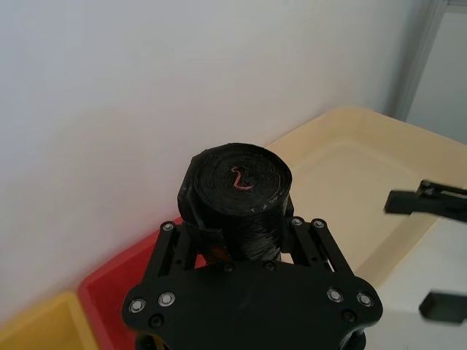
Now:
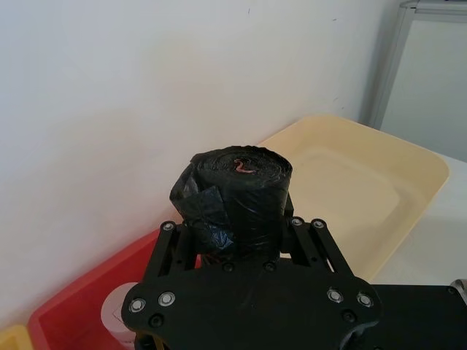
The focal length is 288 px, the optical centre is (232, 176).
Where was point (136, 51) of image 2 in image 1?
[178, 42]
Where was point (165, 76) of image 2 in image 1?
[202, 66]
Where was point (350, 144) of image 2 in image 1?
[376, 137]
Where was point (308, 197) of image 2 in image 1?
[333, 187]
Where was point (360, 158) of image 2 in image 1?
[386, 151]
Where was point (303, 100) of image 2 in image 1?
[329, 93]
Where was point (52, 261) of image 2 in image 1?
[98, 236]
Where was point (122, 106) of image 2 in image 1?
[163, 93]
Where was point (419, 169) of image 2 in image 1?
[448, 162]
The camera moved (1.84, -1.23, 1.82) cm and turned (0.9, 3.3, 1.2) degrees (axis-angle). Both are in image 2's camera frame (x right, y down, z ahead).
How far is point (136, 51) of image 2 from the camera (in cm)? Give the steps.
In image 1: (178, 42)
Lens distortion: small
Without the rotation = (178, 42) rotated by (-0.9, -3.3, -1.2) degrees = (158, 47)
Disparity in x = 158 - 136 = 22 px
Pixels from centre = 158 - 232 = -74 px
Depth = (focal length · move right - pixels from centre · move ahead) / disparity = (288 · 1.84 - (-74) · 1.82) / 22 = (529.92 - (-134.68)) / 22 = 664.6 / 22 = 30.2 cm
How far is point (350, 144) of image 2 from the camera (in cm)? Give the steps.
In image 1: (376, 137)
Lens distortion: small
Without the rotation = (376, 137) rotated by (-0.9, -3.3, -1.2) degrees = (355, 140)
Disparity in x = 355 - 350 = 5 px, too small to triangulate
Depth by eye ≈ 59.6 cm
